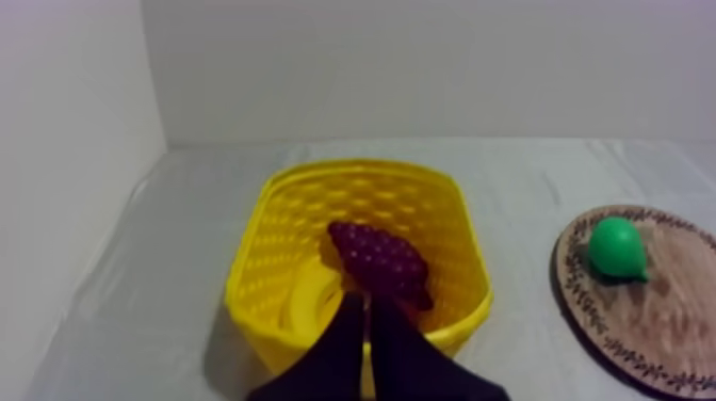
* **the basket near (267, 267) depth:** 0.366 m
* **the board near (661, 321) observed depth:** 0.336 m
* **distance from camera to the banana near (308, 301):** 0.369 m
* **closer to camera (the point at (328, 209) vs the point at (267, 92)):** the point at (328, 209)
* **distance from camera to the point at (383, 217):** 0.439 m
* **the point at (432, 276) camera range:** 0.392 m
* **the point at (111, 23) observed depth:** 0.496 m
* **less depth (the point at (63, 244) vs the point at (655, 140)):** the point at (63, 244)
